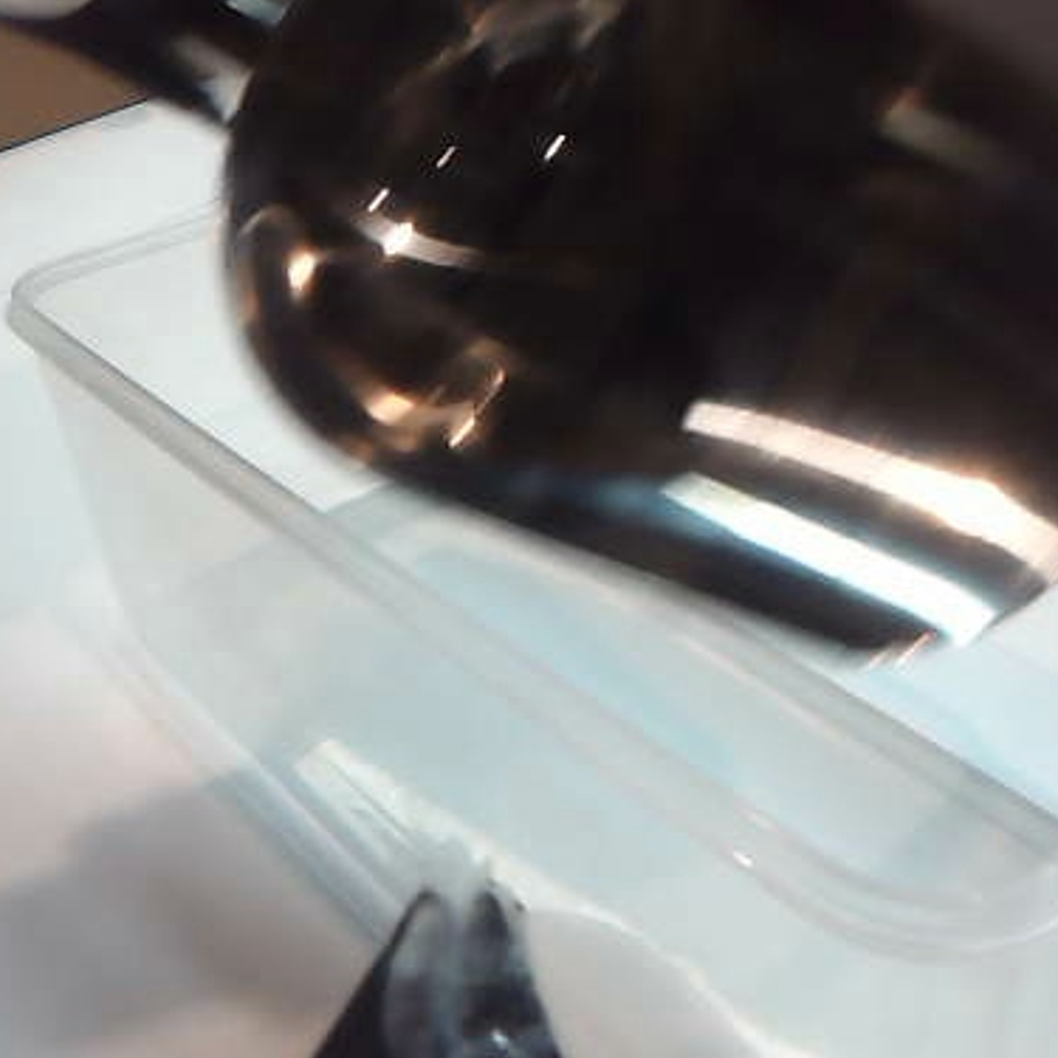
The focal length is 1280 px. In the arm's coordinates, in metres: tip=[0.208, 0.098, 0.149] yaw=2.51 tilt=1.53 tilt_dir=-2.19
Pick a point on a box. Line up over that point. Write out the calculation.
Box: at (215, 483)
Going straight down, the gripper lands: below the picture
Offset right in the picture ≈ -0.065 m
Offset up in the picture ≈ 0.146 m
Picture right, in the arm's axes = (cos(yaw), sin(yaw)) = (cos(2.51), sin(2.51)) = (-0.807, 0.590)
Picture up, in the arm's axes = (-sin(yaw), cos(yaw)) = (-0.590, -0.807)
Move = offset right · picture right + offset up · picture up = -0.065 · (-0.807, 0.590) + 0.146 · (-0.590, -0.807) = (-0.034, -0.156) m
New position = tip + move = (0.208, 0.098) + (-0.034, -0.156) = (0.174, -0.058) m
Length of the move = √((-0.034)² + (-0.156)²) = 0.160 m
Lined up already (within 0.02 m)? 0.160 ≥ 0.02, so no
